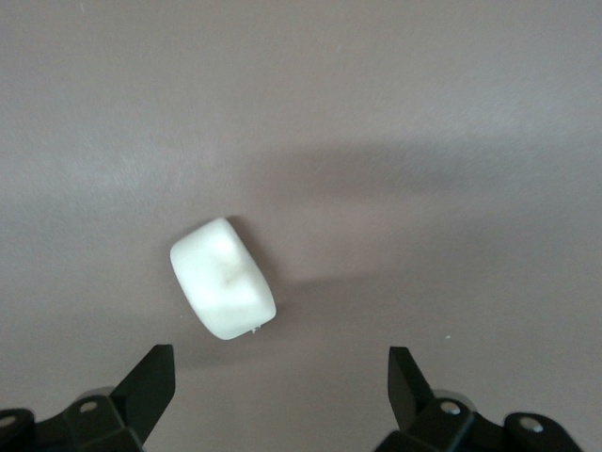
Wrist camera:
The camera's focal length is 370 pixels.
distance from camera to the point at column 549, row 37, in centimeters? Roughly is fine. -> 21 centimeters
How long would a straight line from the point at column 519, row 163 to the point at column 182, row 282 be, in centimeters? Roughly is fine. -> 21 centimeters
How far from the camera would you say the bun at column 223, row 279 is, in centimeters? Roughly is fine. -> 19 centimeters
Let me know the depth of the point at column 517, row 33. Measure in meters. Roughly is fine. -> 0.21 meters
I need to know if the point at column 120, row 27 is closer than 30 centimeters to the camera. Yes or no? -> yes
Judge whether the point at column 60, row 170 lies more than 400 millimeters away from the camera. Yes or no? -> no
